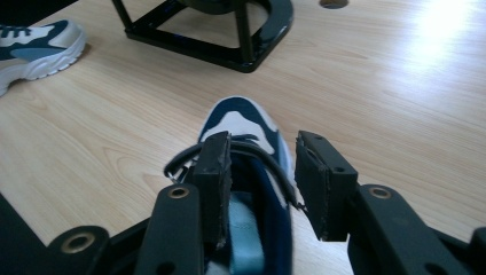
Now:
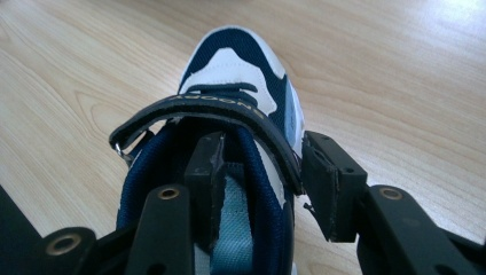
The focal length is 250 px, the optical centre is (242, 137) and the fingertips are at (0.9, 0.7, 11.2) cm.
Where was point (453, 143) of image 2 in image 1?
[407, 177]
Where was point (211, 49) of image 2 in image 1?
[221, 112]
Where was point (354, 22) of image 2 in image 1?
[325, 92]
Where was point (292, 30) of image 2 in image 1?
[279, 98]
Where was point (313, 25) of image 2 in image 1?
[294, 94]
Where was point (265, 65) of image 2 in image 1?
[262, 123]
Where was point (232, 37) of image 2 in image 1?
[236, 103]
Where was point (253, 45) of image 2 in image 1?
[252, 108]
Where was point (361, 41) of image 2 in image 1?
[331, 105]
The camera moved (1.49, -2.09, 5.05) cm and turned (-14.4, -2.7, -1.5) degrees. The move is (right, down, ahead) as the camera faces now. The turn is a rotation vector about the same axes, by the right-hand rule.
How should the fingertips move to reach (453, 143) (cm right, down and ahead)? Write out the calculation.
In image 1: (407, 177)
Lens distortion: small
Corrected for the turn = (407, 177) rotated by (14.4, 2.7, 1.5) degrees = (422, 119)
Shift in x = 422 − 453 = -31 px
Pixels from centre = 422 − 242 = 180 px
Depth = (focal length × move right − pixels from centre × move ahead) / shift = (250 × 1.49 − 180 × 5.05) / (-31) = (372.5 − 909) / (-31) = -536.5 / (-31) = 17.3 cm
Right of the camera ≈ 14.8 cm
Down from the camera ≈ 0.5 cm
Offset = (right, down, depth) − fingertips = (14.8, 0.5, 17.3) − (0.9, 0.7, 11.2) = (13.9, -0.2, 6.1) cm
Would closing now pinch that exact spot? no
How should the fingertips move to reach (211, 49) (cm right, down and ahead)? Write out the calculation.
In image 1: (221, 112)
Lens distortion: small
Corrected for the turn = (221, 112) rotated by (14.4, 2.7, 1.5) degrees = (234, 45)
Shift in x = 234 − 211 = 23 px
Pixels from centre = 234 − 242 = -8 px
Depth = (focal length × move right − pixels from centre × move ahead) / shift = (250 × 1.49 − (-8) × 5.05) / 23 = (372.5 − (-40.4)) / 23 = 412.9 / 23 = 18.0 cm
Right of the camera = (x − centre x) × depth / focal length = (211 − 242) × 18.0 / 250 = -2.2 cm
Down from the camera = (y − centre y) × depth / focal length = (49 − 137) × 18.0 / 250 = -6.3 cm
Offset = (right, down, depth) − fingertips = (-2.2, -6.3, 18.0) − (0.9, 0.7, 11.2) = (-3.1, -7.0, 6.8) cm
Would closing now pinch that exact spot? no
